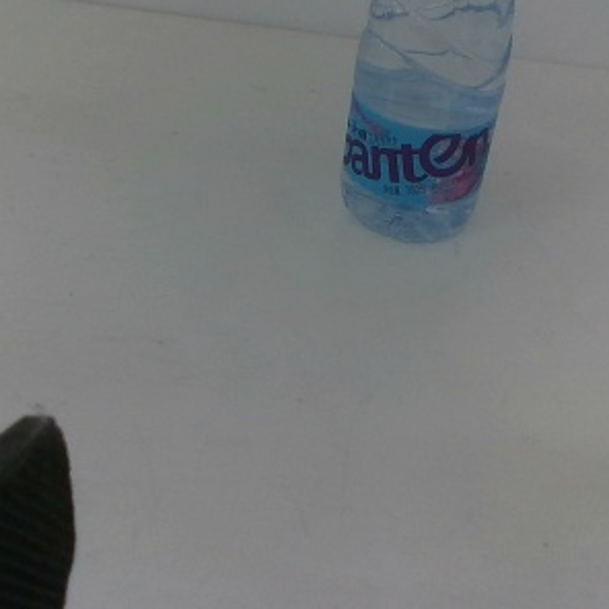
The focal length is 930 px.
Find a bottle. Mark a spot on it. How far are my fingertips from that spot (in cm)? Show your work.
Where the fingertips would meet: at (350, 494), depth ~ 11.9 cm
Bottle: at (437, 36), depth ~ 38.2 cm
Ahead = object depth - fingertip depth = 38.2 - 11.9 = 26.3 cm
Right of the fingertips ~ 5.2 cm
Down from the fingertips ~ -11.7 cm
Distance = sqrt(ahead**2 + right**2 + down**2) = sqrt(26.3**2 + 5.2**2 + (-11.7)**2) = 29.3 cm
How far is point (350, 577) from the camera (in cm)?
27.6
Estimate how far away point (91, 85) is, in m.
0.523
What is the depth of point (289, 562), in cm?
27.8
